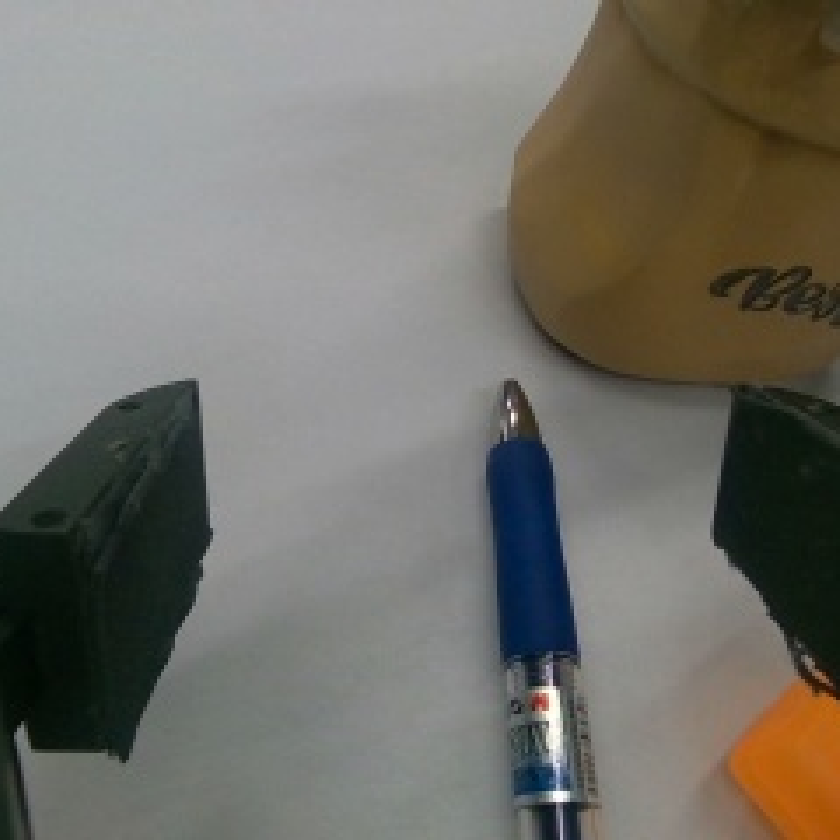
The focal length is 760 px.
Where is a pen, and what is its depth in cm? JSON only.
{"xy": [558, 796], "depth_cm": 10.3}
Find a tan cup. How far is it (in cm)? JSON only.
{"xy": [757, 176], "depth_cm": 11.7}
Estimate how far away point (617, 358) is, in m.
0.151
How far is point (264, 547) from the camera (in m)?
0.127
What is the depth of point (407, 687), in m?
0.118
